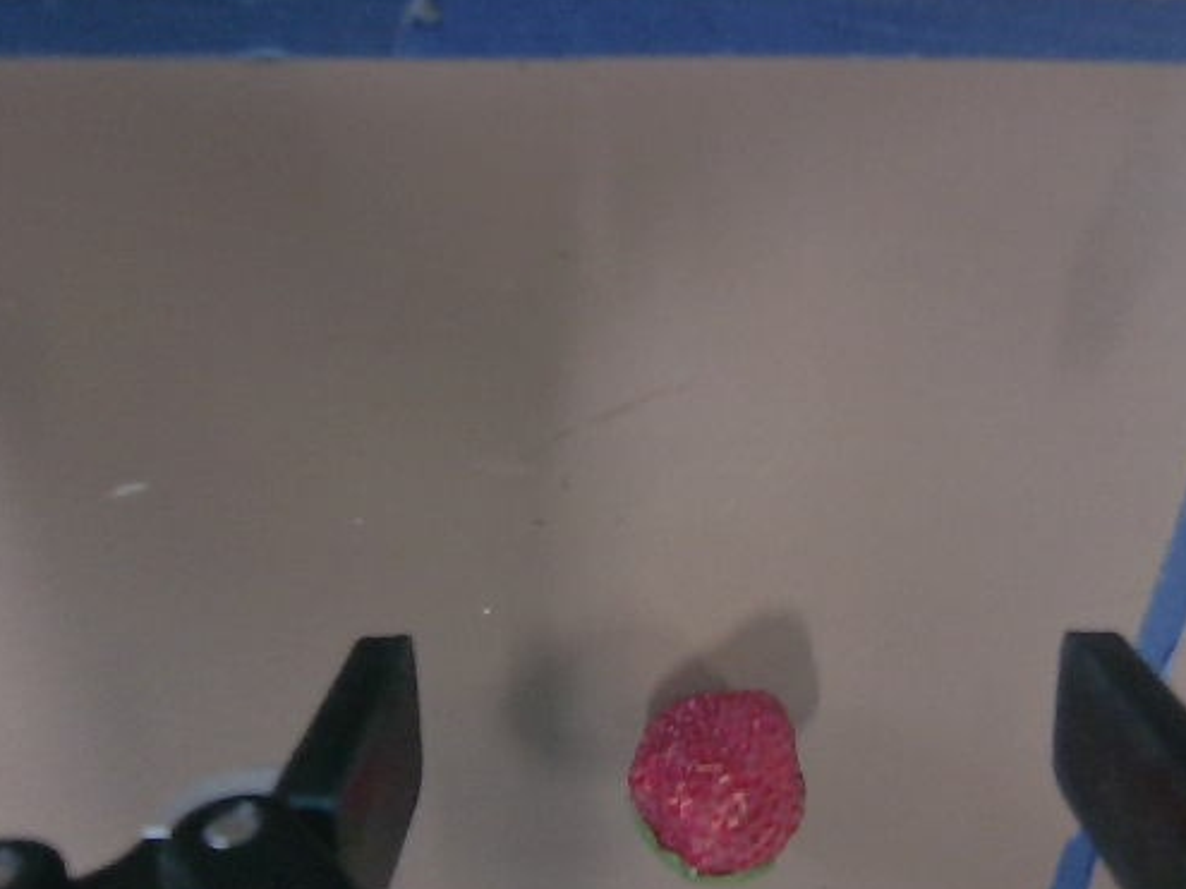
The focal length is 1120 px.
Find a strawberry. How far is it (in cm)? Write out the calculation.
Position in the image: (717, 784)
Edges: (697, 695), (735, 873)
Apparent size = sqrt((735 - 697)^2 + (873 - 695)^2) = 182 px
Actual size ≈ 3.1 cm
Distance = focal length * actual size / apparent size = 1120 * 3.1 / 182 = 19.1 cm
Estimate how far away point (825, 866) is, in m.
0.24
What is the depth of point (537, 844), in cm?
22.9
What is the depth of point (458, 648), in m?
0.20
